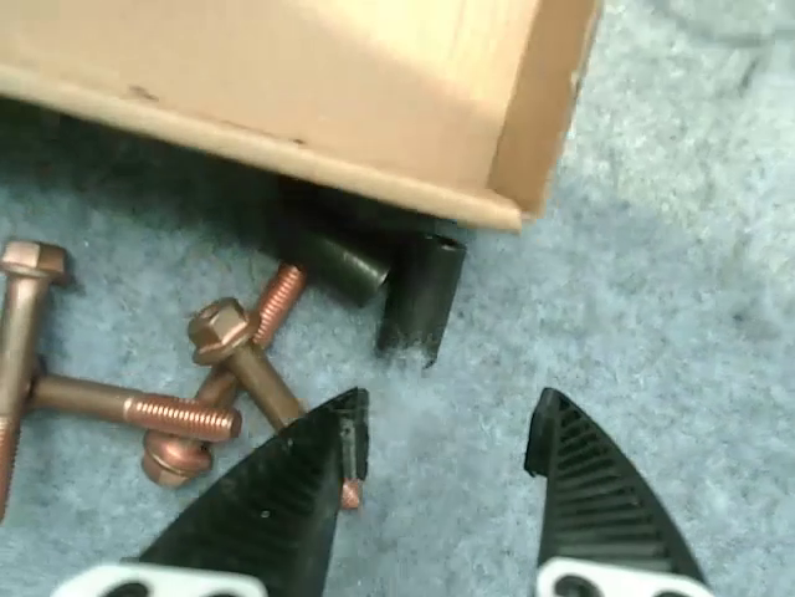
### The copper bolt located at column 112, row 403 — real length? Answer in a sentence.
I make the copper bolt located at column 112, row 403 about 2.3 inches.

